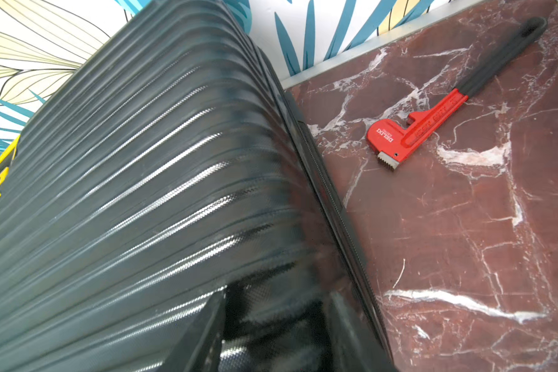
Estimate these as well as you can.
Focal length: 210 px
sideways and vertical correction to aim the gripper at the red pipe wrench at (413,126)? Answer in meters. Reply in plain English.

0.168 m right and 0.028 m up should do it.

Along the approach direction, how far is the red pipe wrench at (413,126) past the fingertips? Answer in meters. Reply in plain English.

Roughly 0.202 m ahead of the tips.

